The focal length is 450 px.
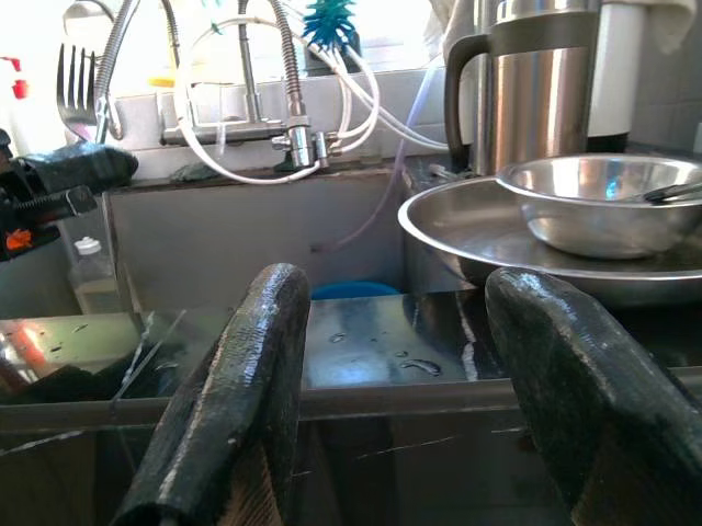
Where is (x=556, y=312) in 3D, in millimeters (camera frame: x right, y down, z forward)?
(35, 10, 73)

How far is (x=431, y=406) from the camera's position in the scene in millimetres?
175

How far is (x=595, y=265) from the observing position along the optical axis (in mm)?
244

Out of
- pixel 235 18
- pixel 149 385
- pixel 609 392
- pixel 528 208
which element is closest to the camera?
pixel 609 392

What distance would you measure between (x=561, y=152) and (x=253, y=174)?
42.5 cm

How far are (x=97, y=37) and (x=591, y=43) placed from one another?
2.160 feet

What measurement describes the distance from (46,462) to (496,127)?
390mm

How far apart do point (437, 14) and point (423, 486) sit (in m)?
0.56

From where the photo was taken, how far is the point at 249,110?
0.62 m

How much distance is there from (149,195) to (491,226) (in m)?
0.52

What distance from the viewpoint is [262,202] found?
0.65 meters

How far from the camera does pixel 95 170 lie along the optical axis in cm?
24.6

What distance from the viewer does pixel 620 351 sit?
63 mm

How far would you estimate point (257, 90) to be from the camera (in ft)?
2.06

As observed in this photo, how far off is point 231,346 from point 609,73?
58.8cm

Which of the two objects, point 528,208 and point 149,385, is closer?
point 149,385

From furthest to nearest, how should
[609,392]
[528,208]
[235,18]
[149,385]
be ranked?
1. [235,18]
2. [528,208]
3. [149,385]
4. [609,392]

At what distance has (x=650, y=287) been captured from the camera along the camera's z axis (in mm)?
178

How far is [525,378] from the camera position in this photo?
0.270 ft

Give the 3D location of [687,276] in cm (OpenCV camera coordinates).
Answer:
(13.3, 0.8, 17.0)

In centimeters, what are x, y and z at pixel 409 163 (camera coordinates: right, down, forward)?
(8.1, -12.6, 59.6)

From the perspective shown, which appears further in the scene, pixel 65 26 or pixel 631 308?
pixel 65 26

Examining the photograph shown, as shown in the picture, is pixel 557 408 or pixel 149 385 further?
pixel 149 385
